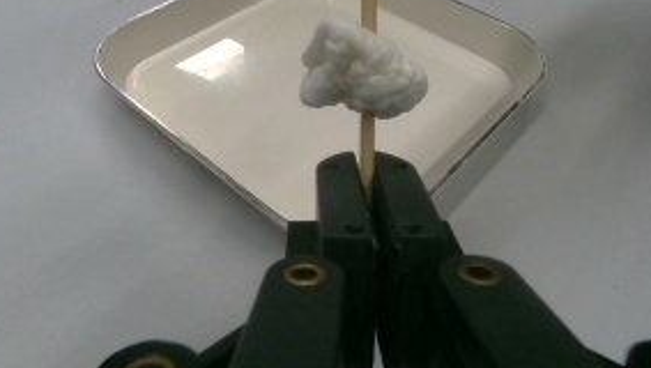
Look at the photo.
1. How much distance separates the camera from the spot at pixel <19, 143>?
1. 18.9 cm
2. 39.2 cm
1
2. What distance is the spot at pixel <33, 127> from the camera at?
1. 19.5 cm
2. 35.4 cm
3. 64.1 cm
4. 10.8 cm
1
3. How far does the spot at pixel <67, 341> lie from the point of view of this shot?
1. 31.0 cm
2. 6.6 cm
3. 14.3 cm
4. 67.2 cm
3
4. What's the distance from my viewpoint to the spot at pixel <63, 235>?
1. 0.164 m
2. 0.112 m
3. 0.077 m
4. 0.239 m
1
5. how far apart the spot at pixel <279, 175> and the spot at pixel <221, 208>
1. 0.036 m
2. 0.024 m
2
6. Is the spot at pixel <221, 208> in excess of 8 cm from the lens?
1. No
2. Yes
2
